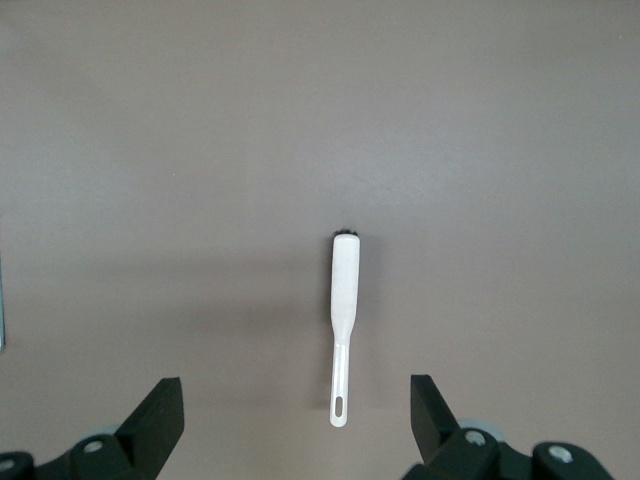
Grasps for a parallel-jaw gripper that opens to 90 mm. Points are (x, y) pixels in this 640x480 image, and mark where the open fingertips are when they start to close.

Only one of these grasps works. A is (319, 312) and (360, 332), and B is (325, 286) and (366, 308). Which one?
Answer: A

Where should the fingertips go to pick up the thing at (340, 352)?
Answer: [[324, 320], [360, 322]]

